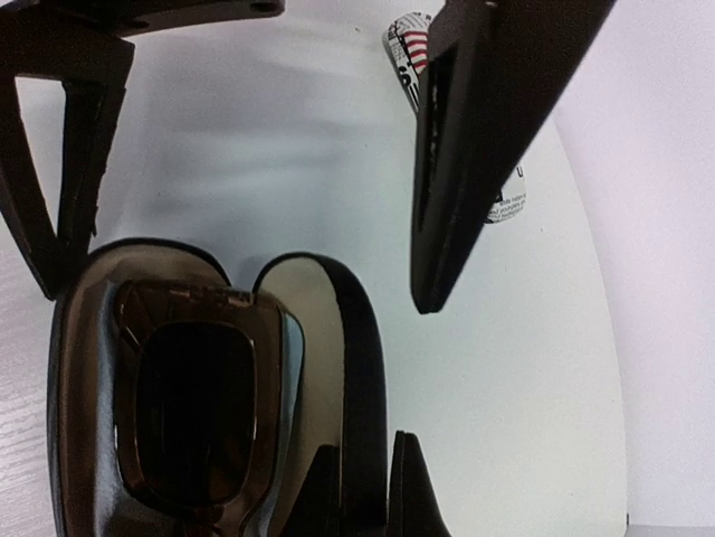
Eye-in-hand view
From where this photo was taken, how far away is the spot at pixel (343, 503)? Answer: 0.064 m
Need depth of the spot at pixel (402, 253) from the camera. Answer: 0.202 m
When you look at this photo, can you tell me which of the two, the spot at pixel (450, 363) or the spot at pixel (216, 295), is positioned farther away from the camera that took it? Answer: the spot at pixel (450, 363)
